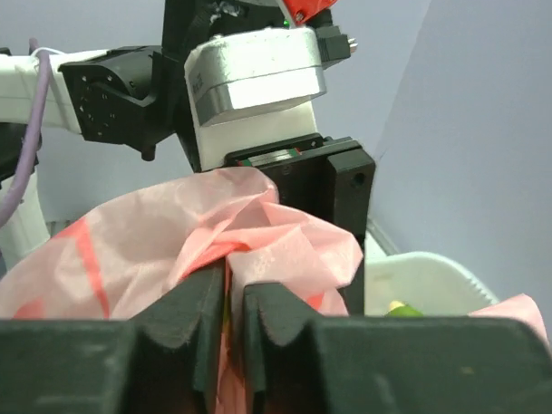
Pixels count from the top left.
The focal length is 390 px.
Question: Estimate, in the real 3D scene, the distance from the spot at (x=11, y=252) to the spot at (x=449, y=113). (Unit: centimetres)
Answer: About 81.8 cm, straight-line.

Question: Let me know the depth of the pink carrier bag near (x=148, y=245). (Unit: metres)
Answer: Roughly 0.138 m.

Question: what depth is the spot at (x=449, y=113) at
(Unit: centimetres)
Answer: Close to 83.1 cm.

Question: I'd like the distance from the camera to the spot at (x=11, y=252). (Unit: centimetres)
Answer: About 48.3 cm.

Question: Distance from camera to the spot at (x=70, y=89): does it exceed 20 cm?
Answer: Yep.

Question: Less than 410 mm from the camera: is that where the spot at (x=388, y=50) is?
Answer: Nope.

